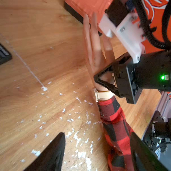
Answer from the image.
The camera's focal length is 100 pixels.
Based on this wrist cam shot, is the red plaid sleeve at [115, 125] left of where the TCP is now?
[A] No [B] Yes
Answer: [A]
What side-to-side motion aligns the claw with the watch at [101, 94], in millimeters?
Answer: 12 millimeters to the right
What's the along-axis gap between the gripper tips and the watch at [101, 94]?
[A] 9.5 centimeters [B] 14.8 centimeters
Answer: [B]
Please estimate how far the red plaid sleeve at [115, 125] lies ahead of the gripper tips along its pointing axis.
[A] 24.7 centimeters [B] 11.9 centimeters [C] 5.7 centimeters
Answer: [B]
